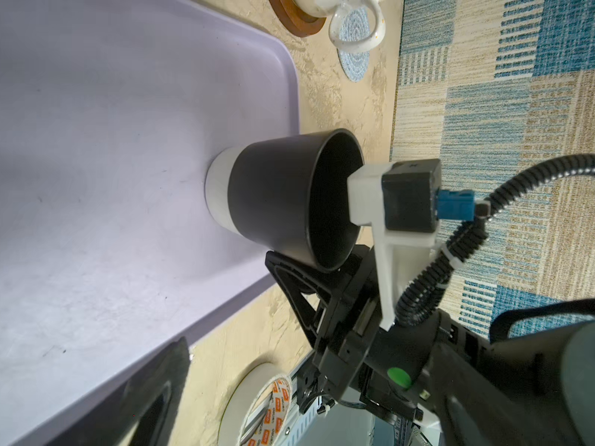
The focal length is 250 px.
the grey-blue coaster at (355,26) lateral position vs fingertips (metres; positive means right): 0.07
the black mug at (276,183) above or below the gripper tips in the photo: above
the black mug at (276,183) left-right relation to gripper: left
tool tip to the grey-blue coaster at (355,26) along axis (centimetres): 37
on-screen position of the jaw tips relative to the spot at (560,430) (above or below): above
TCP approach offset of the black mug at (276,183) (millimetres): 82
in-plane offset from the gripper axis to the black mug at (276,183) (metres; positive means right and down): [-0.02, -0.04]
